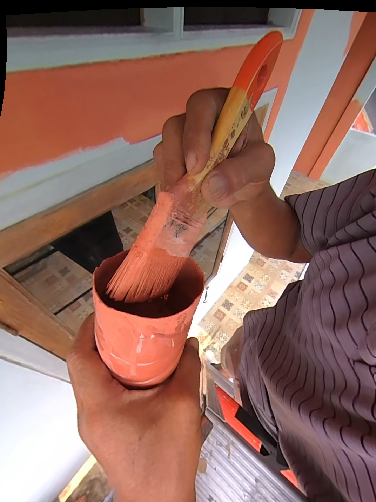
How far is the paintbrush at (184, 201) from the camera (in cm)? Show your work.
Opposite edges: (281, 33), (125, 302)
True size across the line of sight ~ 22.9 cm
Size in the image = sqrt((281 - 125)**2 + (302 - 33)**2) = 311 px
Focal length ~ 210 px
Depth = focal length * true size / size in the image = 210 * 22.9 / 311 = 15.5 cm
